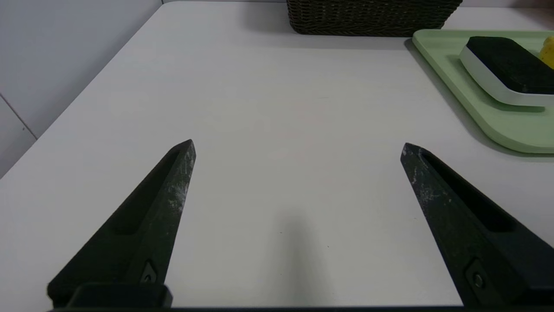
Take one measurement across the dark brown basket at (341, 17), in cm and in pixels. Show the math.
Real size ≈ 23.3 cm
Opposite edges: (289, 18), (447, 18)
Apparent size = 447 − 289 = 158 px
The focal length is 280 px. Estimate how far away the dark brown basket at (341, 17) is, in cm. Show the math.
Distance from the camera = focal length × real size / apparent size = 280 × 23.3 / 158 = 41.3 cm
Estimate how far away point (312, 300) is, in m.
0.161
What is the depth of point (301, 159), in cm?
24.2
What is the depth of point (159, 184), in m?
0.091
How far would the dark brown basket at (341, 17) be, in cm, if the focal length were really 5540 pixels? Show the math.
Distance from the camera = focal length × real size / apparent size = 5540 × 23.3 / 158 = 817.0 cm
